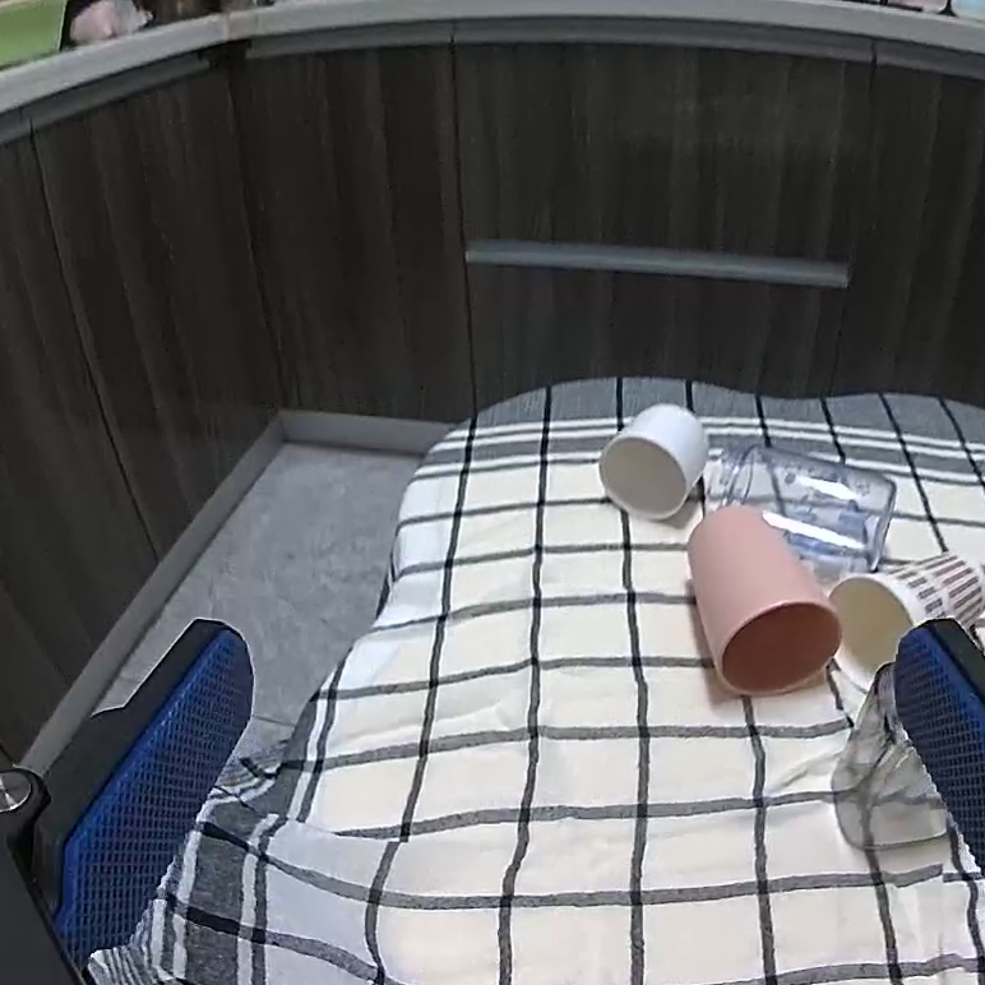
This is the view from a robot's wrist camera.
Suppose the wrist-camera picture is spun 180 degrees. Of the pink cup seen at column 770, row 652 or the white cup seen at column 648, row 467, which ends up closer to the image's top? The pink cup
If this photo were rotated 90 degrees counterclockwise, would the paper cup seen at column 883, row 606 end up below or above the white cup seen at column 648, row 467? Above
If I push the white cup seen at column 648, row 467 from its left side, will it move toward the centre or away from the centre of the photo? Away from the centre
